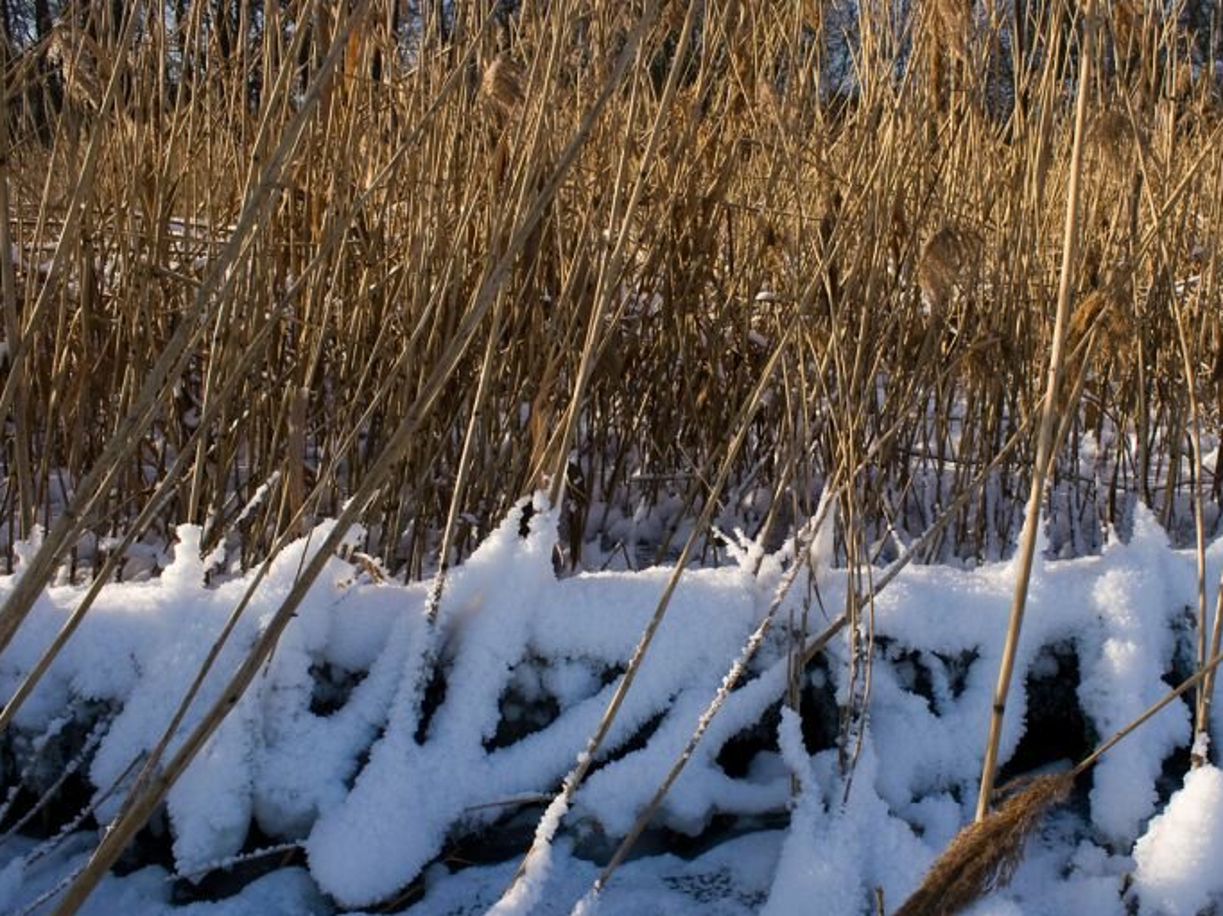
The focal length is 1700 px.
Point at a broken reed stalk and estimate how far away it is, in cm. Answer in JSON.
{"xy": [343, 524], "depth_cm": 155.1}
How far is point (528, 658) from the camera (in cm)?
233.7
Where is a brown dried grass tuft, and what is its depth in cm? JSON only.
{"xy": [971, 866], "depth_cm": 158.3}
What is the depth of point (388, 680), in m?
2.284
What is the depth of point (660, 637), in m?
2.316
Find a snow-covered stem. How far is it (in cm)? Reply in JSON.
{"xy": [660, 604], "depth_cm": 202.3}
